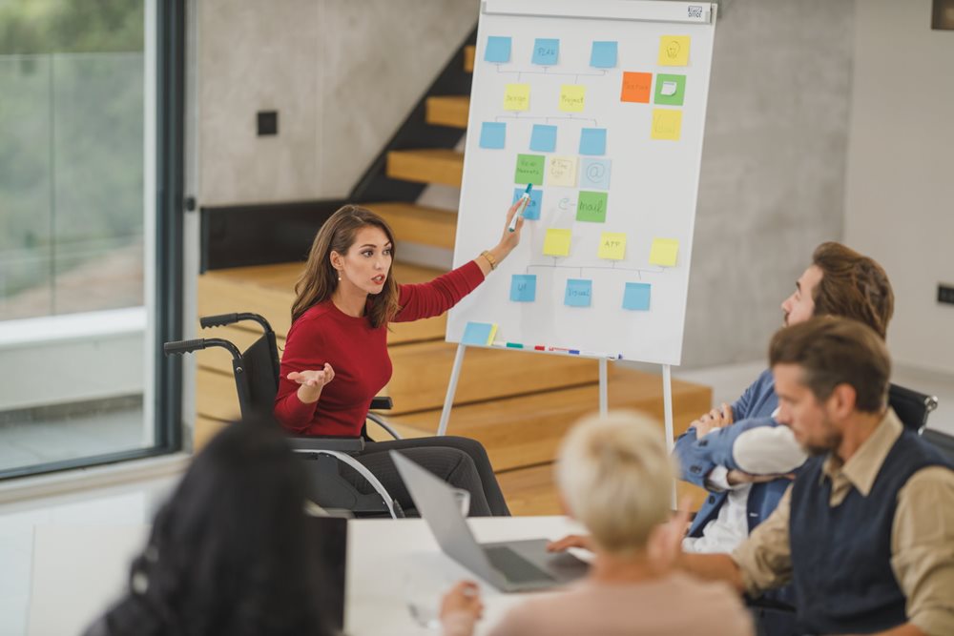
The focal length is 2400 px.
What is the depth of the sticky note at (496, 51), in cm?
740.2
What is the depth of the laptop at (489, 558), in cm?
408.0
